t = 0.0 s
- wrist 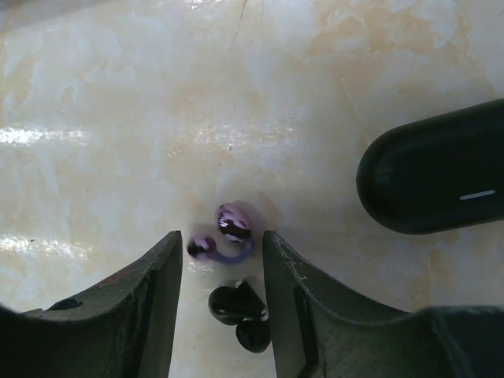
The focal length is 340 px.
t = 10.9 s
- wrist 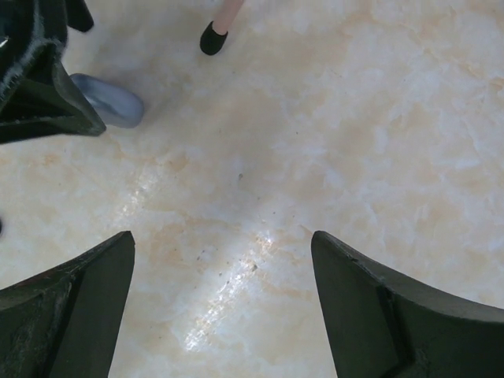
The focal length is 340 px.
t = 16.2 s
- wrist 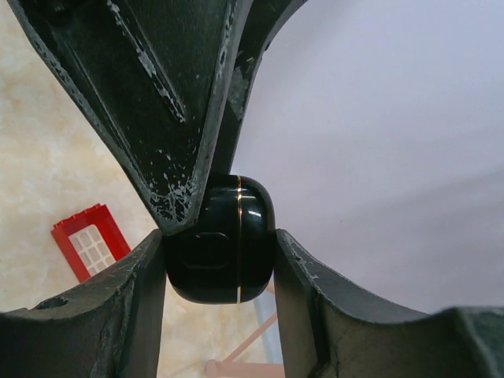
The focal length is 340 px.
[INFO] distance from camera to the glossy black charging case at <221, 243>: 128 mm
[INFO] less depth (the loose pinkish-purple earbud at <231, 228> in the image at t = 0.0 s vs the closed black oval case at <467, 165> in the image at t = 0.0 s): the closed black oval case
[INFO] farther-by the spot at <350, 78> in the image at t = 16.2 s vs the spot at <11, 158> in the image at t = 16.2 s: 177 mm
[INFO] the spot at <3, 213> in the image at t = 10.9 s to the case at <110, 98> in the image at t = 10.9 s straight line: 148 mm
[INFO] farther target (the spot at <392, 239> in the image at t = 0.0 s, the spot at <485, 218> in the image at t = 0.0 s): the spot at <392, 239> in the image at t = 0.0 s
